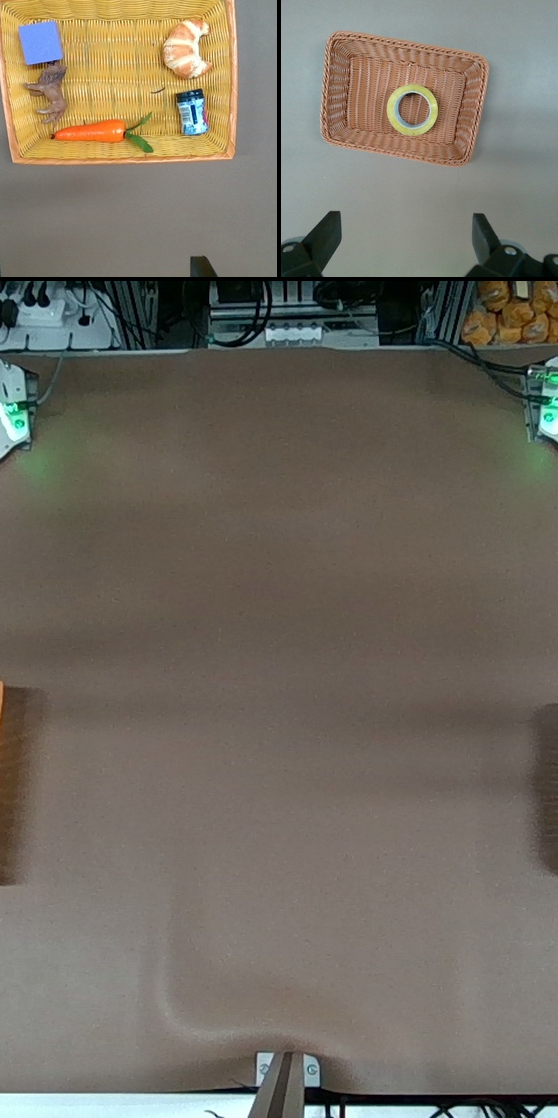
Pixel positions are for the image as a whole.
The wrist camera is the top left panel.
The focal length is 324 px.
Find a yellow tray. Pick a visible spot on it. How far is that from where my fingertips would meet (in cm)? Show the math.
Where the fingertips would meet: pixel (96, 262), depth: about 16.4 cm
Yellow tray: pixel (5, 69), depth: about 53.0 cm
Forward = object depth - fingertip depth = 53.0 - 16.4 = 36.6 cm
Right of the fingertips: about -17.5 cm
Down from the fingertips: about -18.4 cm
Distance = sqrt(forward^2 + right^2 + down^2) = sqrt(36.6^2 + (-17.5)^2 + (-18.4)^2) = 44.5 cm
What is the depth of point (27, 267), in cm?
67.5
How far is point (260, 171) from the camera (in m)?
0.635
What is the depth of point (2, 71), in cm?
52.5
